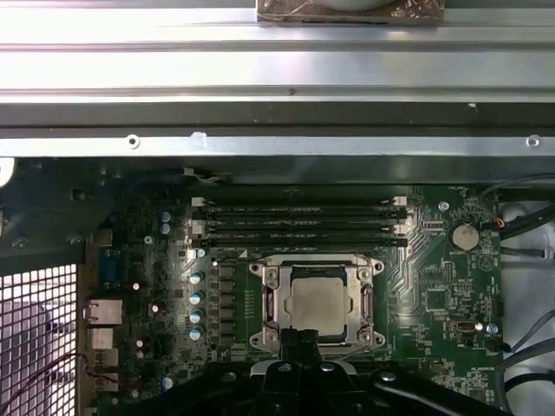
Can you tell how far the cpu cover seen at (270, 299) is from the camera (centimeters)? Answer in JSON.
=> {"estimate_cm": 25.7}
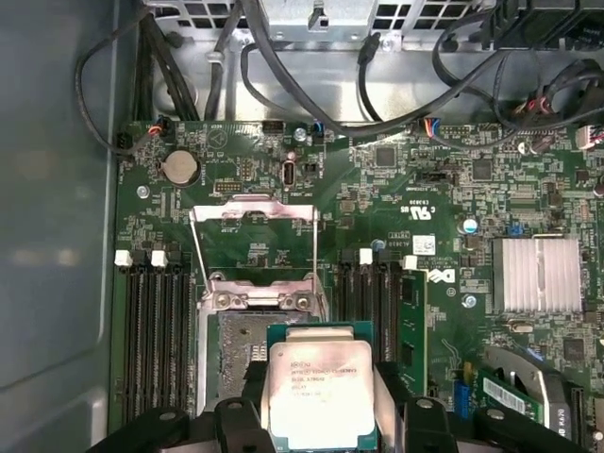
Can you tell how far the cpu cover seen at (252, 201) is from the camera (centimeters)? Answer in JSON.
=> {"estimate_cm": 22.2}
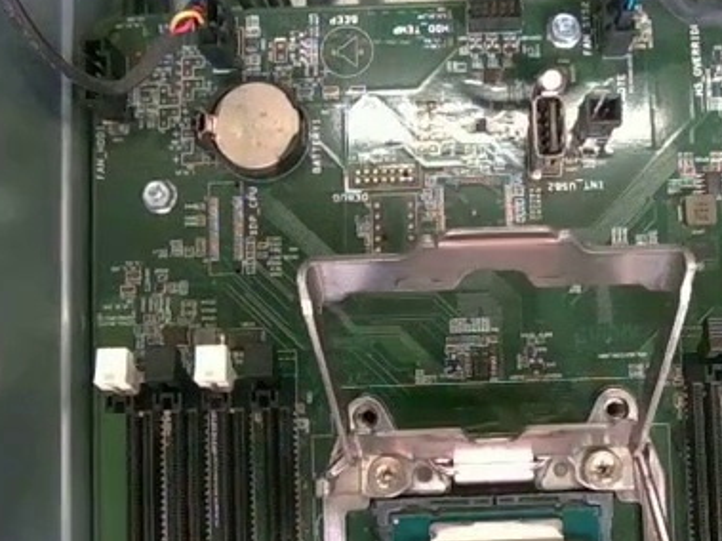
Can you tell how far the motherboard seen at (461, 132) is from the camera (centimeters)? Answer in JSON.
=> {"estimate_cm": 17.6}
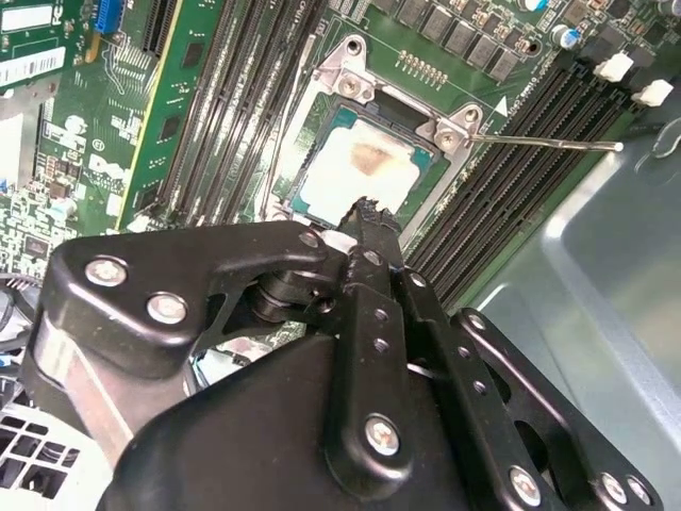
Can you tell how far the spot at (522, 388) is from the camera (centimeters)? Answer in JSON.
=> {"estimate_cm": 10.3}
